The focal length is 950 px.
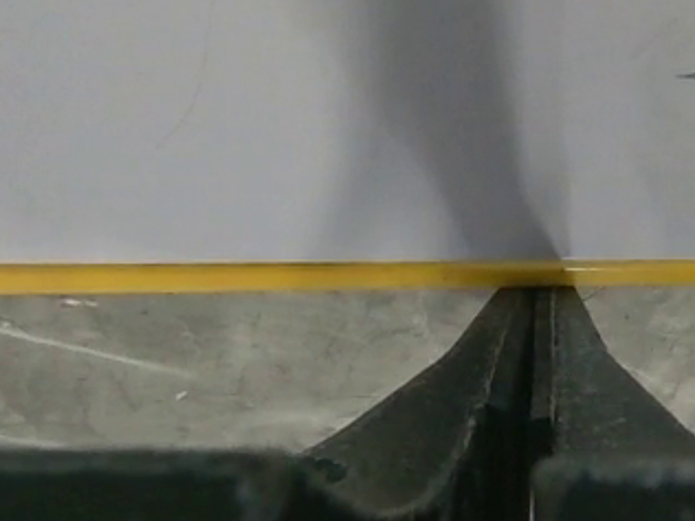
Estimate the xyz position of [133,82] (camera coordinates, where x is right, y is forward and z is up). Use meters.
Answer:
(-0.023, 0.113, 0.020)

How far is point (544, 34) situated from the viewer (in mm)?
107

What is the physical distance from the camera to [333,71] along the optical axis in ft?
0.367

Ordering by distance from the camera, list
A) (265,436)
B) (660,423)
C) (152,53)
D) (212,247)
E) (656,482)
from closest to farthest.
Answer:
1. (656,482)
2. (660,423)
3. (152,53)
4. (212,247)
5. (265,436)

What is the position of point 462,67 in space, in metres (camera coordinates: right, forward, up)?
(0.014, 0.112, 0.023)

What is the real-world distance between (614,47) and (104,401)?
0.101 metres

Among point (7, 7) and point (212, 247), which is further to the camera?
point (212, 247)

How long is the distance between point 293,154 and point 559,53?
35mm

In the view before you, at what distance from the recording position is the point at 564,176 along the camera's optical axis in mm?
127

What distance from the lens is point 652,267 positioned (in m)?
0.145

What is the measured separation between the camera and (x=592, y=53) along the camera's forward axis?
110 millimetres

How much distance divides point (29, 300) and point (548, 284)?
7.2 centimetres

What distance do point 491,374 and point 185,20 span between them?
5.0cm

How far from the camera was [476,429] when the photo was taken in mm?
85

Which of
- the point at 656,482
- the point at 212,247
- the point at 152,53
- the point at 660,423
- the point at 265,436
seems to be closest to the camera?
the point at 656,482

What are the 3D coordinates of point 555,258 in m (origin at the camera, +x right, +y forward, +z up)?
(0.031, 0.141, 0.000)

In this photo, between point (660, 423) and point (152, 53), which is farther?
point (152, 53)

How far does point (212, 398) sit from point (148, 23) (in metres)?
0.078

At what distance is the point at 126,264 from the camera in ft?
0.451

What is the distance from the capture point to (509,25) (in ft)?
0.349

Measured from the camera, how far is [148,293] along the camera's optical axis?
0.143m

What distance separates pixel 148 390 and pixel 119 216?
4.3 centimetres
